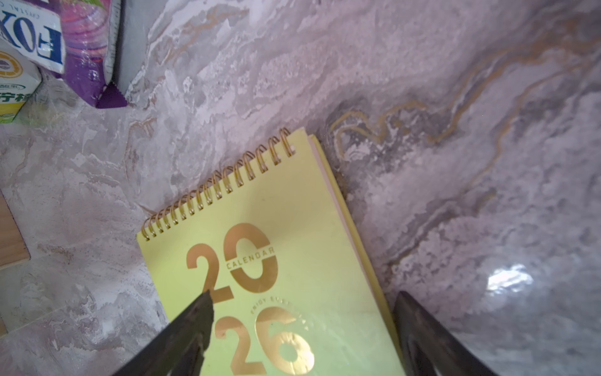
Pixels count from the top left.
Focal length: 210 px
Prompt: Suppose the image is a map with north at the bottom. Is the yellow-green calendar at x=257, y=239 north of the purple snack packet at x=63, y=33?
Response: Yes.

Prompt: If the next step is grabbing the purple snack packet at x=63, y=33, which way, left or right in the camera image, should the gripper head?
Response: Left.

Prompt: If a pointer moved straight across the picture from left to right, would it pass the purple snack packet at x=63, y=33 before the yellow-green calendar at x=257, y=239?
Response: Yes.

